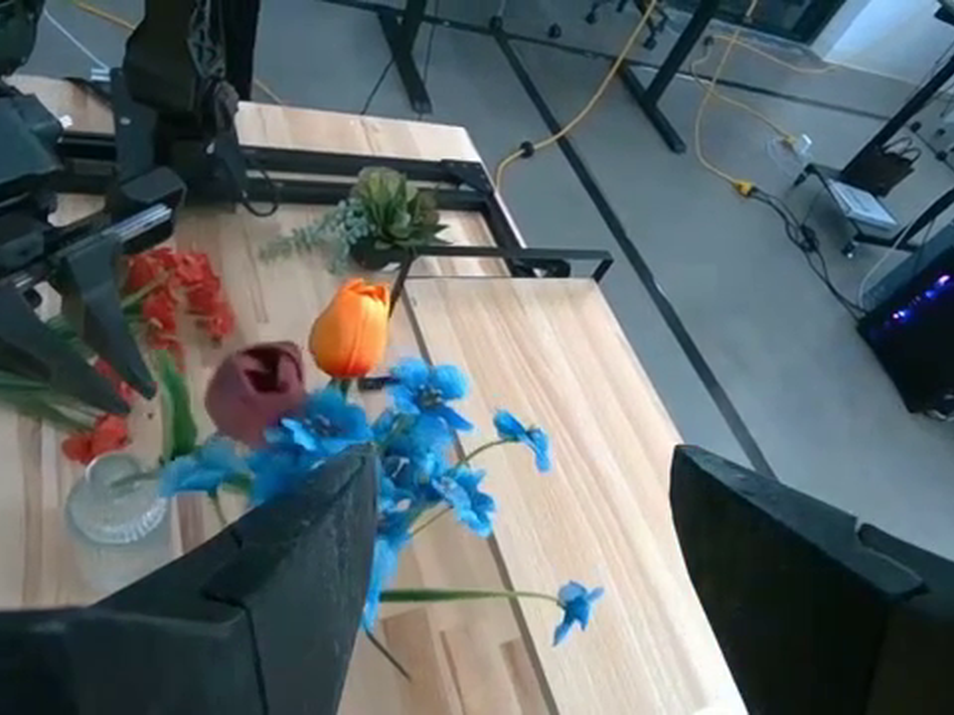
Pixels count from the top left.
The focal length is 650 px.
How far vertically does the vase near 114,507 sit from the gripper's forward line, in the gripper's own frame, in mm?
down: 163
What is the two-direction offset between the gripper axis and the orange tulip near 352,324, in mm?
left: 62; down: 26
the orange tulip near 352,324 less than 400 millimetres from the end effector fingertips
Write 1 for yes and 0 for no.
1
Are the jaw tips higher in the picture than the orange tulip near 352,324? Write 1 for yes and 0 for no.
0
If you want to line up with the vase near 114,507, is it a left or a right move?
left
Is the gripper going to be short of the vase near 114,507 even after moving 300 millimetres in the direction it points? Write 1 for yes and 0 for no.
0
